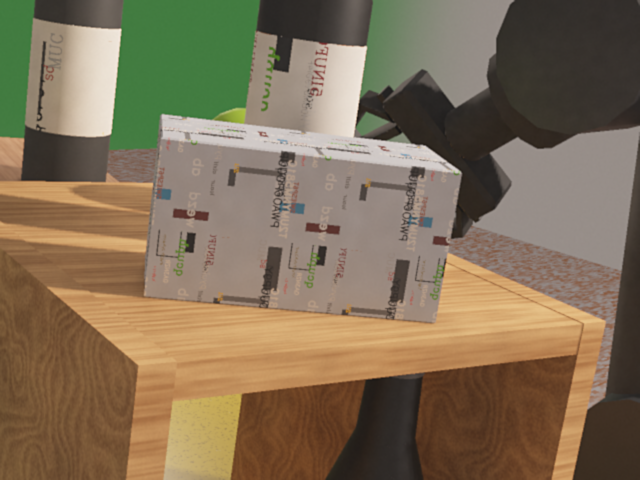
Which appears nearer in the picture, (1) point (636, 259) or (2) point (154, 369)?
(2) point (154, 369)

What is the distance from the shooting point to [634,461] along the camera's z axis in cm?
77.5

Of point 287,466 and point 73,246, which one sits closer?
point 73,246

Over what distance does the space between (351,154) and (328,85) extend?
0.084 meters

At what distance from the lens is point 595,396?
3.364m

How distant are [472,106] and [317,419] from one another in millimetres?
267

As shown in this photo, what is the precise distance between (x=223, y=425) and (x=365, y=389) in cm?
48.5

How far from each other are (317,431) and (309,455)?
20mm

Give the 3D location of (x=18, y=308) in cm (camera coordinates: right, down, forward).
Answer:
(-14.0, 3.2, 50.6)

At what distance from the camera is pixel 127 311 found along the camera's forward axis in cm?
46.1

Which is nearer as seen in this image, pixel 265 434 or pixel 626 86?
pixel 626 86

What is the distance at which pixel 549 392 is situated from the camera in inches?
22.08

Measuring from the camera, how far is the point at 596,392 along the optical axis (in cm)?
340.1

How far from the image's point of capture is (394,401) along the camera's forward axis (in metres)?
0.552

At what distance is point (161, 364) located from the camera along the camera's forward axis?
40.8cm

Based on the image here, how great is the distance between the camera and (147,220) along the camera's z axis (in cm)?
62.1

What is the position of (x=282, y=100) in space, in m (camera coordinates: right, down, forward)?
(-0.019, -0.072, 0.566)
